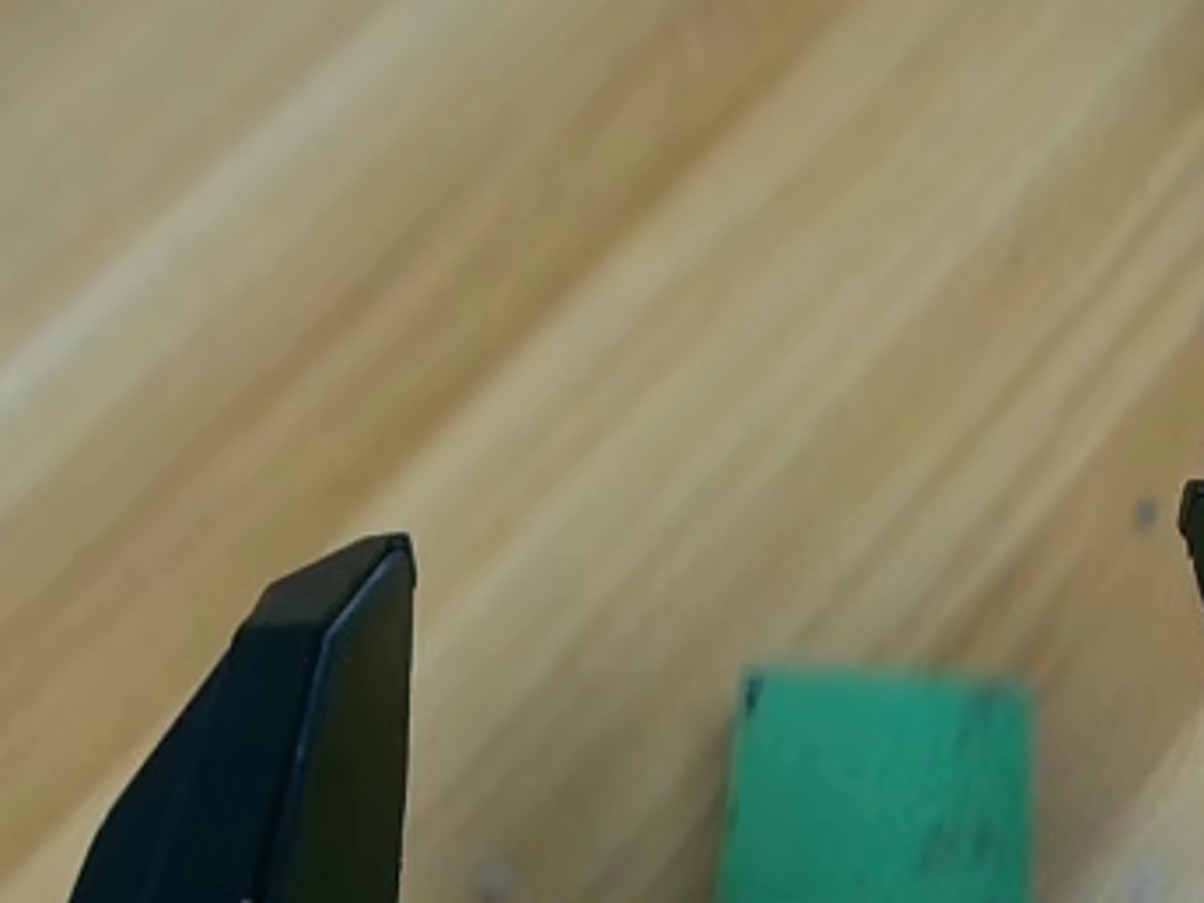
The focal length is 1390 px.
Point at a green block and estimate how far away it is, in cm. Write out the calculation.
Position in the image: (880, 806)
Edges: (728, 813), (1031, 844)
Apparent span = sqrt((1031 - 728)**2 + (844 - 813)**2) = 305 px
Physical span ~ 4.5 cm
Distance = focal length * physical span / apparent span = 1390 * 4.5 / 305 = 20.5 cm
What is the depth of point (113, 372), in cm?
28.4
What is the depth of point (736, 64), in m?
0.30
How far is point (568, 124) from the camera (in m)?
0.30
